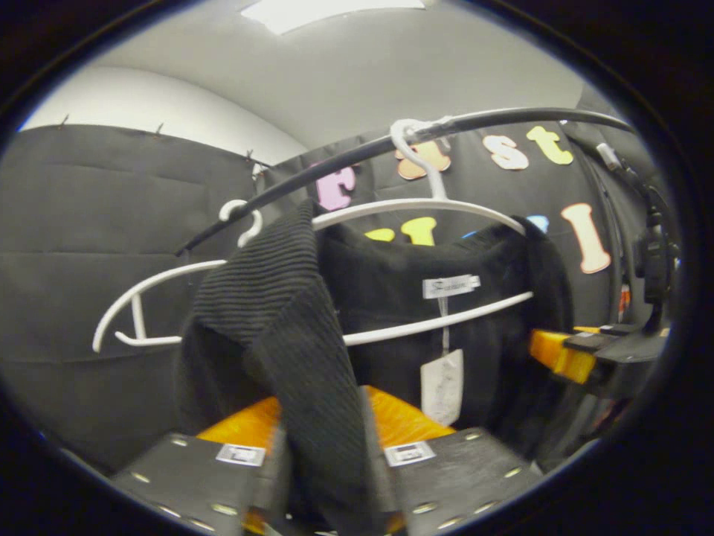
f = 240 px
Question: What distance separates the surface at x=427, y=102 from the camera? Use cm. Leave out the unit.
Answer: 201.0

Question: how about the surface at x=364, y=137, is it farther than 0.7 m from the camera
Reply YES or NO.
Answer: YES

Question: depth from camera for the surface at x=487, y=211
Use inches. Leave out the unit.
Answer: 7.5

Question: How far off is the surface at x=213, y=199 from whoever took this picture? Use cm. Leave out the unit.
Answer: 98.0

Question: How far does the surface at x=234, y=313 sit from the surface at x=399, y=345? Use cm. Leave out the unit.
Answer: 11.6

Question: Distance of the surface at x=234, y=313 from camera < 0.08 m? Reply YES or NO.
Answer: NO

